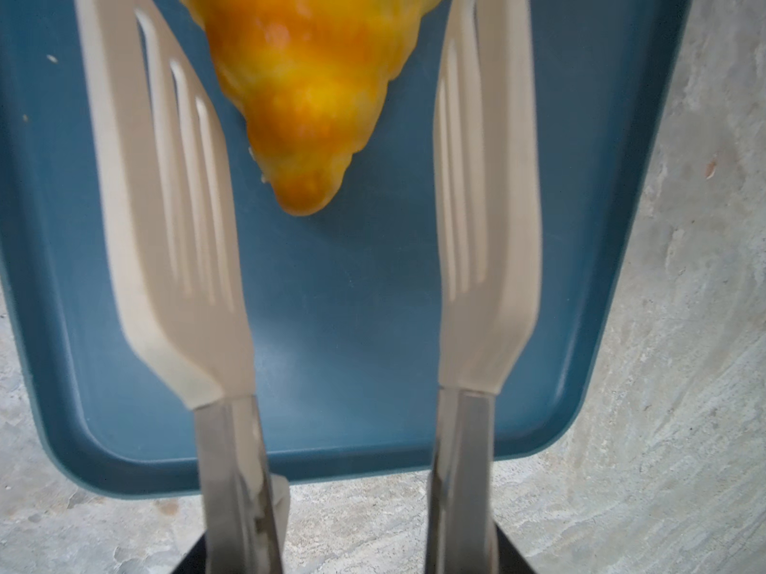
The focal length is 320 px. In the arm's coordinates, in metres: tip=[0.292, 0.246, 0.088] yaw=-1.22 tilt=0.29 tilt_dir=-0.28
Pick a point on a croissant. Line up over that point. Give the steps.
Croissant: at (306, 99)
Spot straight below the gripper: (318, 384)
Gap right in the image ≈ -0.006 m
Gap up in the image ≈ 0.106 m
Image right, in the arm's axes = (cos(yaw), sin(yaw)) = (cos(-1.22), sin(-1.22)) = (0.344, -0.939)
Image up, in the arm's axes = (-sin(yaw), cos(yaw)) = (0.939, 0.344)
Move = gap right × image right + gap up × image up = -0.006 × (0.344, -0.939) + 0.106 × (0.939, 0.344) = (0.097, 0.042) m
Target = tip + move = (0.292, 0.246) + (0.097, 0.042) = (0.389, 0.288) m
Distance to move = √(0.097² + 0.042²) = 0.106 m
Lined up already (within 0.02 m)? 0.106 ≥ 0.02, so no
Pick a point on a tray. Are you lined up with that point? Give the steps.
Tray: at (351, 323)
Spot straight below the gripper: (318, 384)
Gap right in the image ≈ 0.016 m
Gap up in the image ≈ 0.028 m
Image right, in the arm's axes = (cos(yaw), sin(yaw)) = (cos(-1.22), sin(-1.22)) = (0.344, -0.939)
Image up, in the arm's axes = (-sin(yaw), cos(yaw)) = (0.939, 0.344)
Move = gap right × image right + gap up × image up = 0.016 × (0.344, -0.939) + 0.028 × (0.939, 0.344) = (0.032, -0.005) m
Target = tip + move = (0.292, 0.246) + (0.032, -0.005) = (0.324, 0.241) m
Distance to move = √(0.032² + (-0.005)²) = 0.032 m
Lined up (within 0.02 m)? 0.032 ≥ 0.02, so no
